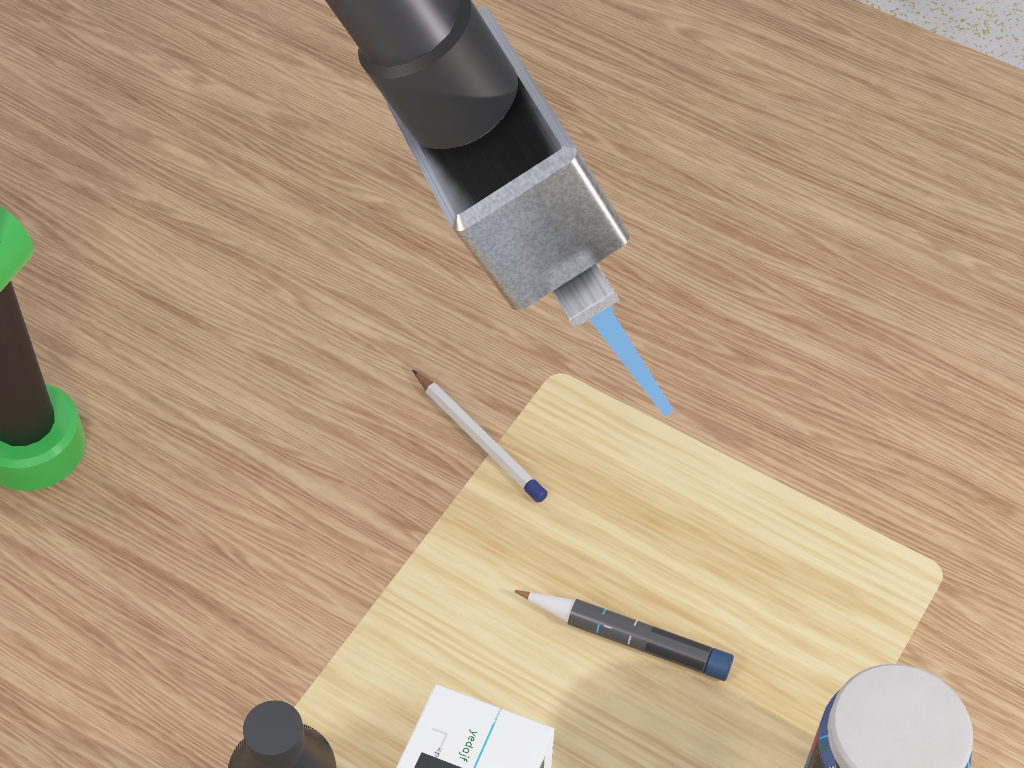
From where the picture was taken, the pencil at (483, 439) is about 1203 millimeters away.
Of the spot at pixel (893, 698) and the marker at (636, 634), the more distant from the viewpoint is the marker at (636, 634).
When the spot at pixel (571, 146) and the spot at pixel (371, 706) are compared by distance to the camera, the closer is the spot at pixel (571, 146).
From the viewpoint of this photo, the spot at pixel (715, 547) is 1168 millimeters away.
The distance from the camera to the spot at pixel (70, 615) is 1131 millimeters.
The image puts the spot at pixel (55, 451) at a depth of 1165 millimeters.
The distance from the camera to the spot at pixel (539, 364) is 1254 millimeters.
